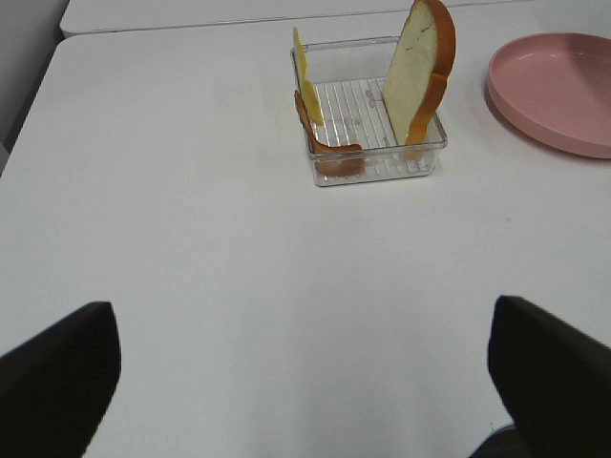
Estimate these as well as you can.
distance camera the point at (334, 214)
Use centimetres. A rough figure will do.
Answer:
46 centimetres
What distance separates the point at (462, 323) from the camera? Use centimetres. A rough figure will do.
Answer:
38 centimetres
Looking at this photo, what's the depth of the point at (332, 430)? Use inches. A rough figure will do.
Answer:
13 inches
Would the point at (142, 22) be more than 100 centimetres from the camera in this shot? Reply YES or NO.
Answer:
NO
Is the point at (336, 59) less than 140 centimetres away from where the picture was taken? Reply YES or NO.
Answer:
YES
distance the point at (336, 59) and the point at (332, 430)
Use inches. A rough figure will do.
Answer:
16 inches
